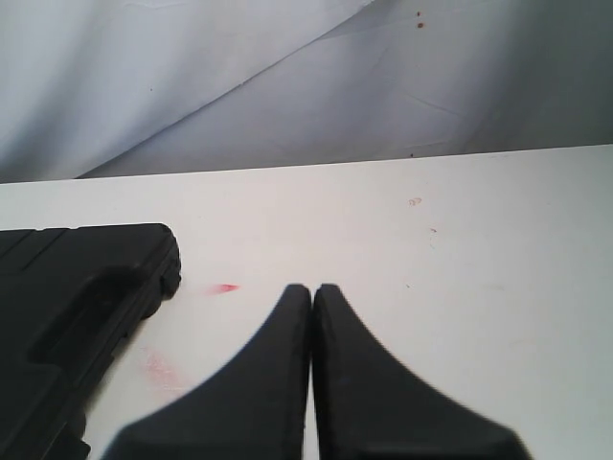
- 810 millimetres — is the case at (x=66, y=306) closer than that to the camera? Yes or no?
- Yes.
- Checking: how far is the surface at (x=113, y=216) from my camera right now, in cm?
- 62.8 centimetres.
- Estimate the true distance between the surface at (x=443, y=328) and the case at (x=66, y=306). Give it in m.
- 0.304 metres.
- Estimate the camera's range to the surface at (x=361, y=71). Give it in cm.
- 89.5 centimetres.
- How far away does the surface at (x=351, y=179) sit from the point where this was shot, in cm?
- 64.5 centimetres.
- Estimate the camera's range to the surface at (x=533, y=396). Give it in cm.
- 32.4 centimetres.
